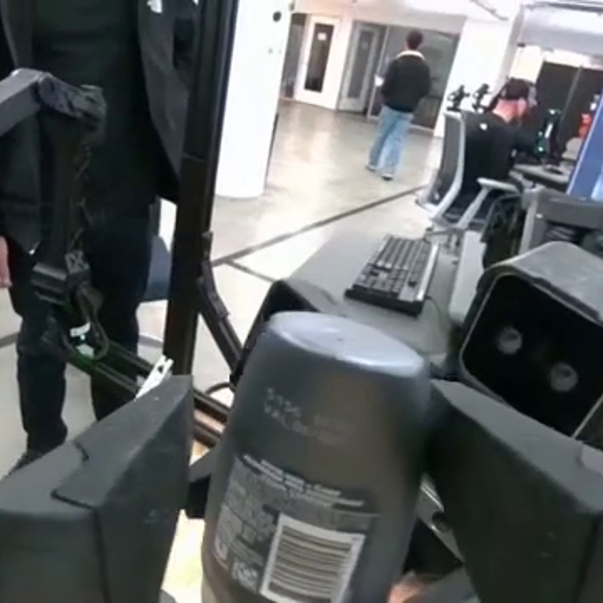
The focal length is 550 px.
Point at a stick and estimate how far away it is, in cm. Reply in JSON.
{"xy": [305, 453], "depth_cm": 8.9}
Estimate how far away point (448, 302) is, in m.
1.142
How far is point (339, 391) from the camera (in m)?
0.087
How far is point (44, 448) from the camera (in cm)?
164.4
